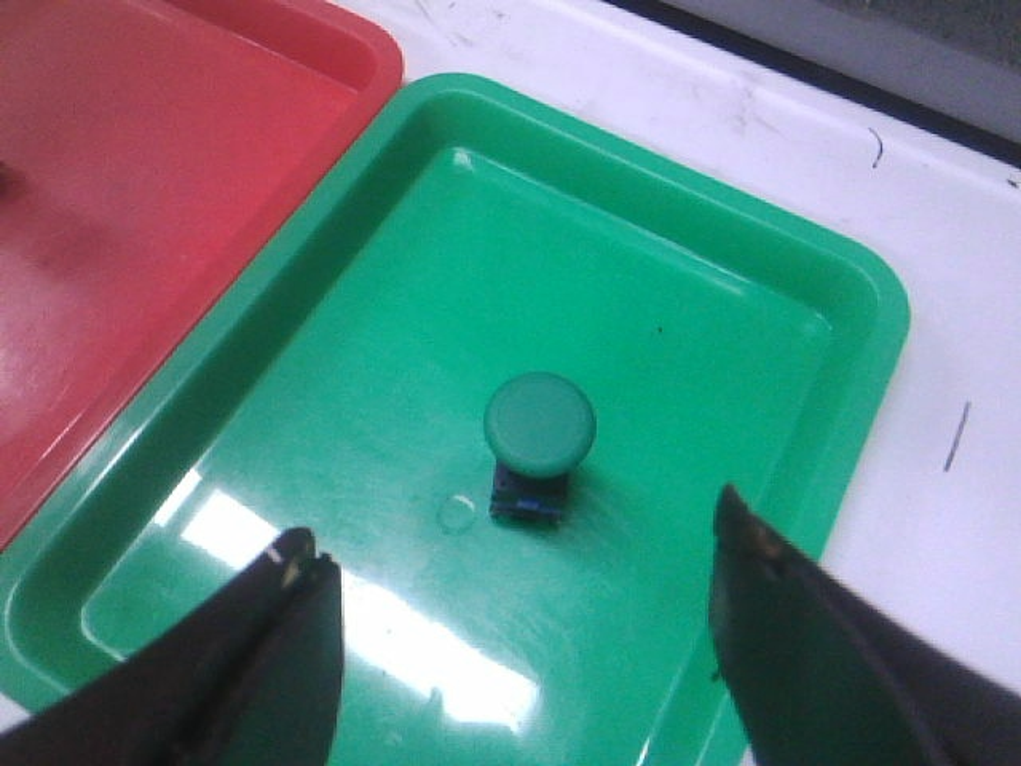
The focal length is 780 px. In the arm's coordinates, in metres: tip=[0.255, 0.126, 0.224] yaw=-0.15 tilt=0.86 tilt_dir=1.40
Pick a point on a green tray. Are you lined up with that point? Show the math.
Green tray: pixel (670, 288)
Spot straight below the gripper: (511, 714)
Offset right in the image ≈ 0.079 m
Offset up in the image ≈ 0.186 m
Image right, in the arm's axes = (cos(yaw), sin(yaw)) = (cos(-0.15), sin(-0.15)) = (0.989, -0.149)
Image up, in the arm's axes = (-sin(yaw), cos(yaw)) = (0.149, 0.989)
Move = offset right × image right + offset up × image up = 0.079 × (0.989, -0.149) + 0.186 × (0.149, 0.989) = (0.106, 0.172) m
New position = tip + move = (0.255, 0.126) + (0.106, 0.172) = (0.361, 0.298) m
Length of the move = √(0.106² + 0.172²) = 0.202 m
Lined up (within 0.02 m)? 0.202 ≥ 0.02, so no
